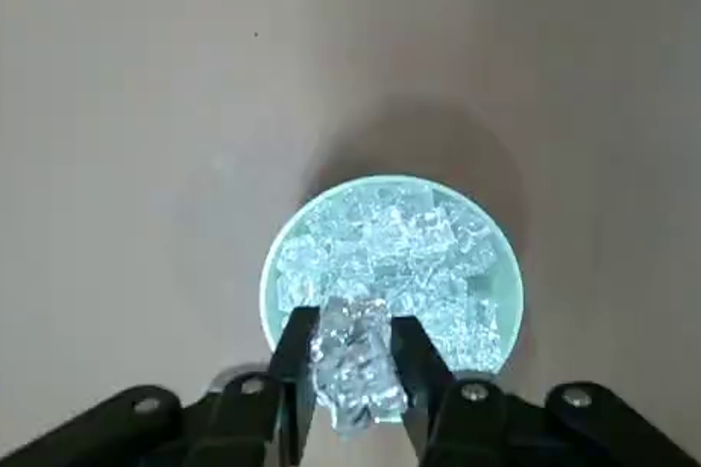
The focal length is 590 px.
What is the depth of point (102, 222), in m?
0.347
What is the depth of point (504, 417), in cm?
10.0
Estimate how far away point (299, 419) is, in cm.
12.2
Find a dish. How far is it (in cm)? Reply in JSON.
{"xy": [393, 270], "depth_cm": 31.3}
